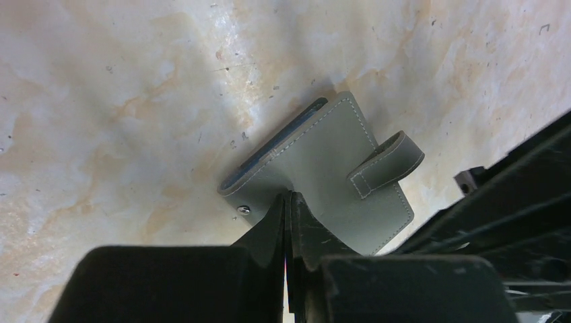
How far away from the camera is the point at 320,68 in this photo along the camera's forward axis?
154 mm

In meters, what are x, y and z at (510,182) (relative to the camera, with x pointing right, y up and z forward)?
(0.087, -0.008, 0.114)

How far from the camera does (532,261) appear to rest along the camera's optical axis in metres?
0.11

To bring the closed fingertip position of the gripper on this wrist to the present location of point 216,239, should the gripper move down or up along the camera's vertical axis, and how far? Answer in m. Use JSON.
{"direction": "down", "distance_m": 0.022}

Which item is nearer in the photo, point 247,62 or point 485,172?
point 247,62

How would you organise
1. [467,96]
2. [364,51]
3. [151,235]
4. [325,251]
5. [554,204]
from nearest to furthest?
[325,251] < [554,204] < [151,235] < [364,51] < [467,96]

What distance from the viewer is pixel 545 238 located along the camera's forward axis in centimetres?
10.5

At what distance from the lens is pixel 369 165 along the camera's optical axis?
0.527ft

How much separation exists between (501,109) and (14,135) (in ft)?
1.13

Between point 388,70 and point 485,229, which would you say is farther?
point 388,70

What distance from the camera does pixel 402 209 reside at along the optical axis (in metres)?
0.18

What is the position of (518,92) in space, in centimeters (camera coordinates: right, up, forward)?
(22.2, 6.7, 28.0)

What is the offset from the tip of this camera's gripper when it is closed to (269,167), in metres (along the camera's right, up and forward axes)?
(-0.010, 0.016, -0.008)

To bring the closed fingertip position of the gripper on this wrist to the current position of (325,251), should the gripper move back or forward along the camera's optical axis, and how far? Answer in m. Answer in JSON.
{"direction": "back", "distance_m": 0.067}

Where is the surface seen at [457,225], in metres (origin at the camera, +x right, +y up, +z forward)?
(0.071, -0.027, 0.123)

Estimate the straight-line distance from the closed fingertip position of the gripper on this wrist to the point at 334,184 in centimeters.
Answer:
2.8

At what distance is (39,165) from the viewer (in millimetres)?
105

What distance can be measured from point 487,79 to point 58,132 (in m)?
0.29

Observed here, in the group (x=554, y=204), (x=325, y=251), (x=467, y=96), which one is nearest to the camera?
(x=325, y=251)

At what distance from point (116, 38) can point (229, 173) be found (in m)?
0.07

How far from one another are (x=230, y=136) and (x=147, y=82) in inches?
1.67

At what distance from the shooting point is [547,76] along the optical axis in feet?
0.99

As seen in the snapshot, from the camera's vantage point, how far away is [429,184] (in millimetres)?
248

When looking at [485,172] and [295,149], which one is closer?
[295,149]

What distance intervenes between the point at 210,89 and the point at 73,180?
65 millimetres

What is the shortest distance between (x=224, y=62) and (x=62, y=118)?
65mm

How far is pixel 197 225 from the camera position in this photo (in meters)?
0.15
